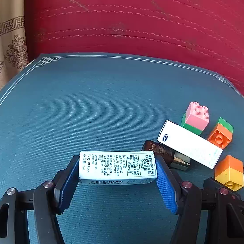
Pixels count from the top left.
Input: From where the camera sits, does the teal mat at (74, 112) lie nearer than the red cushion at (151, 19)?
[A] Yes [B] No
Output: [A]
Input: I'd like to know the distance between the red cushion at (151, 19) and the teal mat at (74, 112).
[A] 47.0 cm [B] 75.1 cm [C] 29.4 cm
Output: [A]
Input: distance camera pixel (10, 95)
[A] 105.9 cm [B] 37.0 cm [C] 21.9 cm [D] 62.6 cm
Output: [C]
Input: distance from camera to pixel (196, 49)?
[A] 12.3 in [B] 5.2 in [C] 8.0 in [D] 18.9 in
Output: [D]
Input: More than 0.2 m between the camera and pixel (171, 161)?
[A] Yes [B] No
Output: [B]
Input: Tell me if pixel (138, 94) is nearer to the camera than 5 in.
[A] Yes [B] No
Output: [B]
